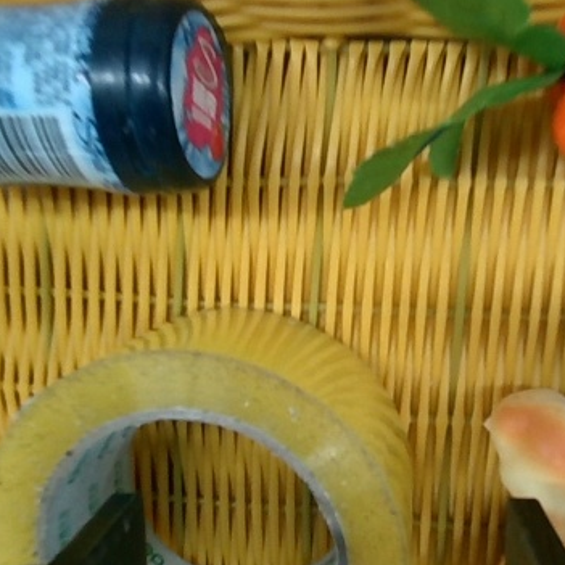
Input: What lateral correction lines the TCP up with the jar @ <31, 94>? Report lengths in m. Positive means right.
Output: -0.066
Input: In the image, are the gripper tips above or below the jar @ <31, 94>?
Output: below
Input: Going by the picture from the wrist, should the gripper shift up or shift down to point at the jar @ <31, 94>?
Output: up
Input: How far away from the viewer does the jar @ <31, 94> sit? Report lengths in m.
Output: 0.138
